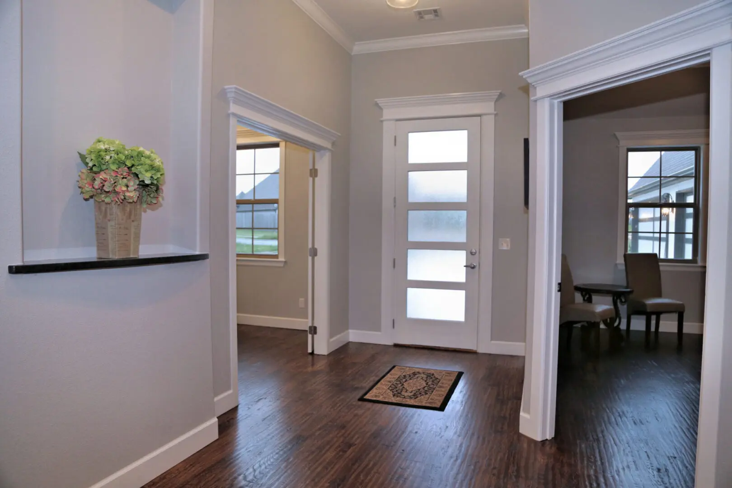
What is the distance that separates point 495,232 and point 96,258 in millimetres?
3586

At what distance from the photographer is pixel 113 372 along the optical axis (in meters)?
2.20

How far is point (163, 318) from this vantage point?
248 cm

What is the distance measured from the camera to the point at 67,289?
2.01m

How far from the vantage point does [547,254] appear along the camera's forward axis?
2771 millimetres

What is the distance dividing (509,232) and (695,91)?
2886 mm

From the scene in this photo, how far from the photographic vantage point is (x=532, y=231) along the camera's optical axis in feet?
9.44

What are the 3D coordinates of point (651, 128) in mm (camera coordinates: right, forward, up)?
(3413, 5820, 1386)

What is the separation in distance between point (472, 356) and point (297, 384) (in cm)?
181

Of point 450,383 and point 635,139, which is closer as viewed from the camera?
point 450,383

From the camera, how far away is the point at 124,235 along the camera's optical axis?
7.57 feet

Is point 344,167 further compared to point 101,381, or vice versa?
point 344,167

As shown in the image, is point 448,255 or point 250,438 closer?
point 250,438

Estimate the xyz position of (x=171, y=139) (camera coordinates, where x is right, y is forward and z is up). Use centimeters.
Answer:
(-115, 287, 62)

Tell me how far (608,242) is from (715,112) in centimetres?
438

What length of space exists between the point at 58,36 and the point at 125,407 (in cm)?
173

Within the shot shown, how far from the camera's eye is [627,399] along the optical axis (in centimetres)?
356

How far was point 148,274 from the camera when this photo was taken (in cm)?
239

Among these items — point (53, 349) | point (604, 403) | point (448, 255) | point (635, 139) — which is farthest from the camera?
point (635, 139)

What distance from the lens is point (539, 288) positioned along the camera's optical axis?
110 inches

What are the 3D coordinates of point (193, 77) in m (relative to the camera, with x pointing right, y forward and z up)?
(-1.00, 2.83, 0.96)

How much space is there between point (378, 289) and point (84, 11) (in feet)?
11.7

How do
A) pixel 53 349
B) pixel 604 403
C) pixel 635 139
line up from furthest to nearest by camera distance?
pixel 635 139
pixel 604 403
pixel 53 349
